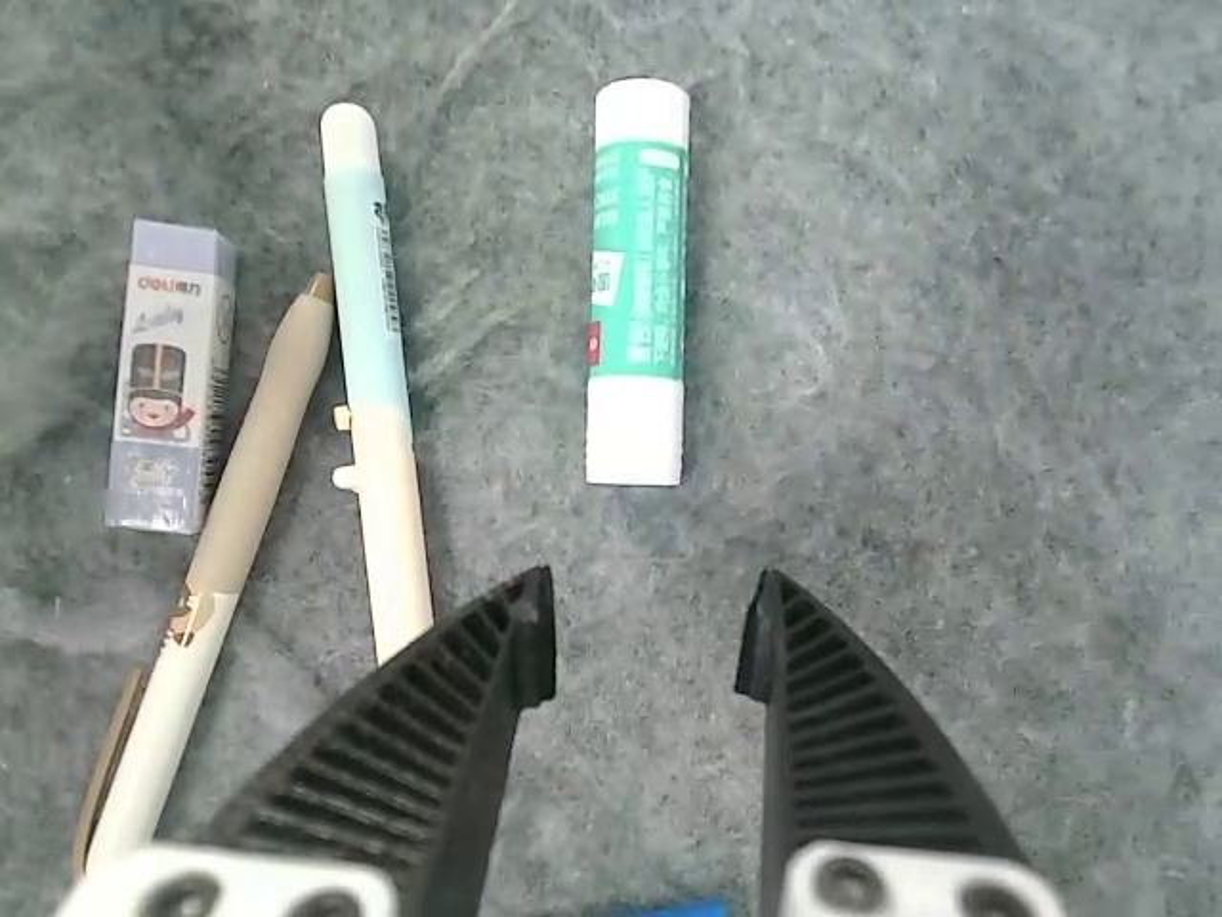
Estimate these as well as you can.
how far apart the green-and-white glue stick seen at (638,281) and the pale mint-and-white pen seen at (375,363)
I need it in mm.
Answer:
57 mm
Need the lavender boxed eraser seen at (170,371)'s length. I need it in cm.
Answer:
6.1 cm
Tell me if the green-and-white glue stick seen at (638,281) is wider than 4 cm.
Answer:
no
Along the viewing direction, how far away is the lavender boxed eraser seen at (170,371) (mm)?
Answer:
171 mm
